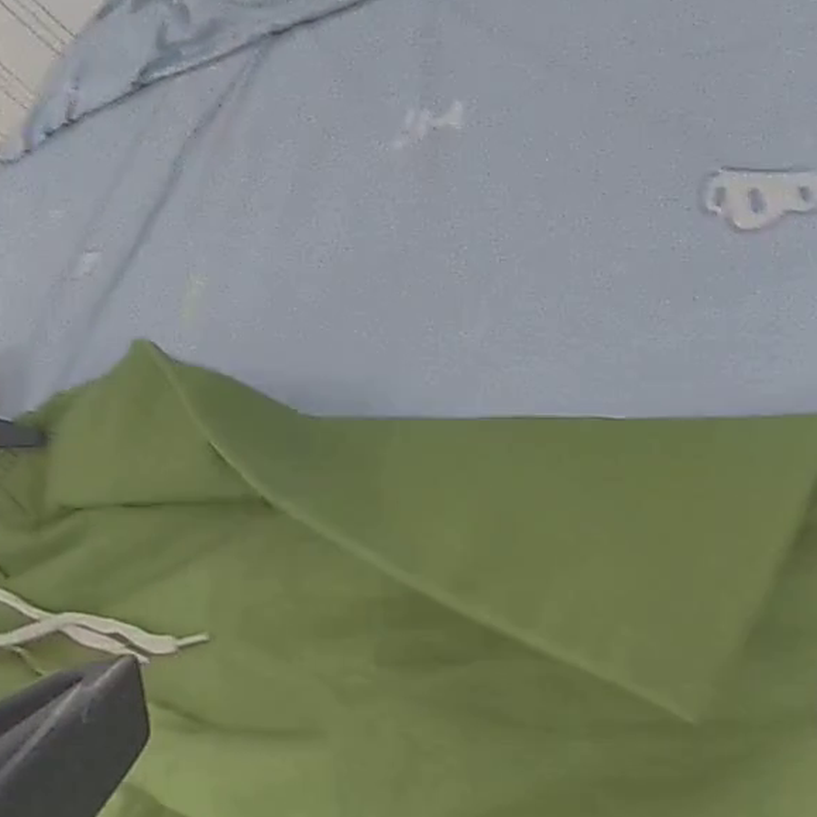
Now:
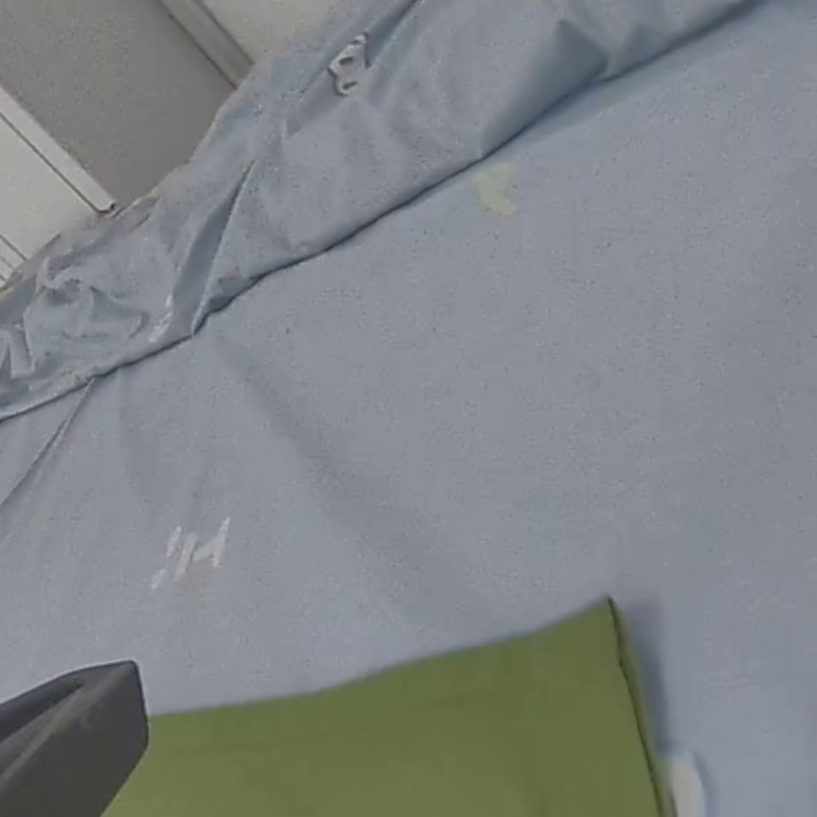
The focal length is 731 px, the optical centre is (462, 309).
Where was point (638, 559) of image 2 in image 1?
[783, 91]
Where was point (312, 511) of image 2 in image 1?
[542, 85]
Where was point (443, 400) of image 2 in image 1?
[643, 20]
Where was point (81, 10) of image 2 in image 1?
out of view
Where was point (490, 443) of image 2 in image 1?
[681, 41]
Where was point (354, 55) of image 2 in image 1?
out of view
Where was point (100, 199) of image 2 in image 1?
out of view
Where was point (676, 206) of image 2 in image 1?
out of view
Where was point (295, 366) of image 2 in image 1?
[504, 7]
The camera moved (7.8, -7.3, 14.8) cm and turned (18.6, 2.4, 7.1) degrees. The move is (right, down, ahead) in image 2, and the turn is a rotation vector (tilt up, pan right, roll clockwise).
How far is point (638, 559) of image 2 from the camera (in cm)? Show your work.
In image 1: (783, 91)
Lens distortion: too large to triangulate
Depth by eye ≈ 17.5 cm
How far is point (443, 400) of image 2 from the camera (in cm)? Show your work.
In image 1: (643, 20)
Lens distortion: too large to triangulate
Depth by eye ≈ 27.2 cm
